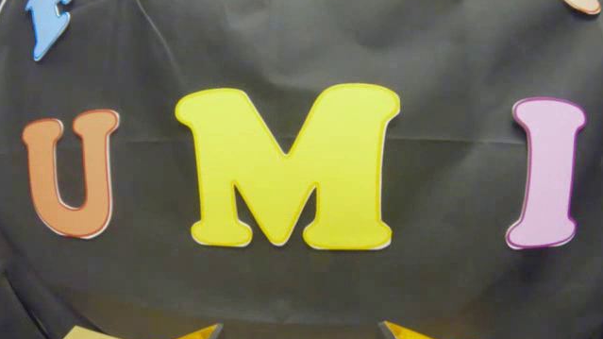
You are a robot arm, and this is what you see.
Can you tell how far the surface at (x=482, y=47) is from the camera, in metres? The camera is 0.399 metres from the surface at (x=482, y=47).
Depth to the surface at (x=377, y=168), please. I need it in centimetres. The depth is 44.8 centimetres.
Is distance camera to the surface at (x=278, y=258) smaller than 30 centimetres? no
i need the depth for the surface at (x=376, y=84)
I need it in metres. 0.433 metres, roughly.
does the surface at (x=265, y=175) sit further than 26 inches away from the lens no
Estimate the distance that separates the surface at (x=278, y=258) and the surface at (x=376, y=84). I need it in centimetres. Around 35.4 centimetres.
